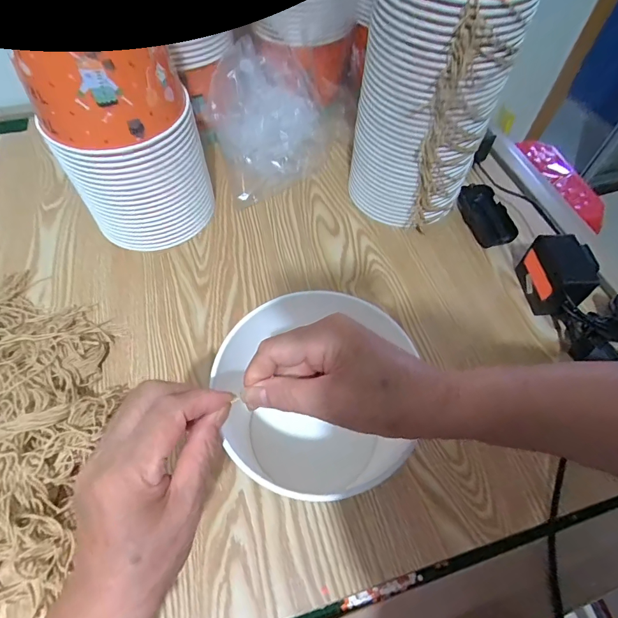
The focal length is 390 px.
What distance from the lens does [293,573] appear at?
351 mm

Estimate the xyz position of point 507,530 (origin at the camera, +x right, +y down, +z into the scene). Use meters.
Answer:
(0.187, 0.208, 0.371)

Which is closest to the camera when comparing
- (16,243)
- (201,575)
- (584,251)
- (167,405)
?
(167,405)

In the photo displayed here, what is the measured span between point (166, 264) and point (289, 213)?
193mm

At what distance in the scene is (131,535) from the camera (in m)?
0.199

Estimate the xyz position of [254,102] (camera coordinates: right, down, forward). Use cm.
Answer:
(-8.4, -32.2, 59.8)

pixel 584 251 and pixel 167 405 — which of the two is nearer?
pixel 167 405

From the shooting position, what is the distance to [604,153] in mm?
2137

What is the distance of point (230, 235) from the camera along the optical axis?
0.558 m

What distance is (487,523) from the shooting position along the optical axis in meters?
0.374

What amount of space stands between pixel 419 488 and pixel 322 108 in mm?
576

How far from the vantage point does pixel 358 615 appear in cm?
34.4

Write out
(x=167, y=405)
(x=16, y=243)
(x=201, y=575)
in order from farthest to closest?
(x=16, y=243) → (x=201, y=575) → (x=167, y=405)

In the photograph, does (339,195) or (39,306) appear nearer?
(39,306)

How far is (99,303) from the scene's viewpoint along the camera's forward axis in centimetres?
49.1

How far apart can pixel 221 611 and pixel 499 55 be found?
0.575 m

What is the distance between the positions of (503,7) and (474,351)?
0.347 metres

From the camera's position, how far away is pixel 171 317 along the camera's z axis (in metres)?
0.485

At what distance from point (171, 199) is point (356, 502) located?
0.410m

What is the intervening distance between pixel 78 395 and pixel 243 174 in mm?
362

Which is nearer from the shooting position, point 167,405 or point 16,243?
point 167,405

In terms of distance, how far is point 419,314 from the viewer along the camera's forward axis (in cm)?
49.8

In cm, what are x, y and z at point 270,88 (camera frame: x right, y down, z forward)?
(-6.3, -35.9, 62.6)
